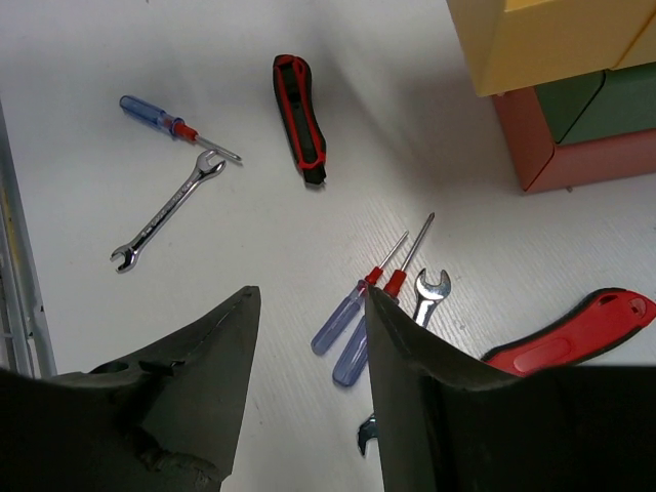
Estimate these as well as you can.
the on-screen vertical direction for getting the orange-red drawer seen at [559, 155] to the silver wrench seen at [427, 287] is down
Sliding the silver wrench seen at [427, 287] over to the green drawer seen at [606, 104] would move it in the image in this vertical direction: up.
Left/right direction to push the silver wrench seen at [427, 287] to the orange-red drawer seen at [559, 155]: right.
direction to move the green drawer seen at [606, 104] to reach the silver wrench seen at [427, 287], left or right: left
